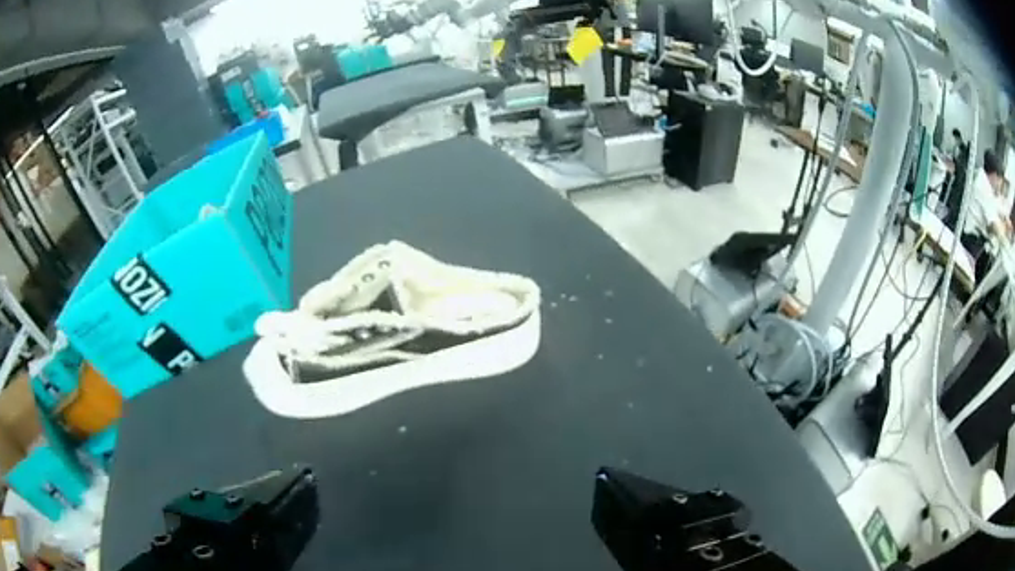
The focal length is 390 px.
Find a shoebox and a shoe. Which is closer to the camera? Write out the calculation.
Shoebox: pixel (174, 292), depth ~ 33.0 cm
Shoe: pixel (403, 320), depth ~ 24.8 cm
Compare the depths: 24.8 < 33.0
Answer: shoe
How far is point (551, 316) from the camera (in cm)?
35.2
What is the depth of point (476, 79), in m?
1.21
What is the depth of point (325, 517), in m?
0.26
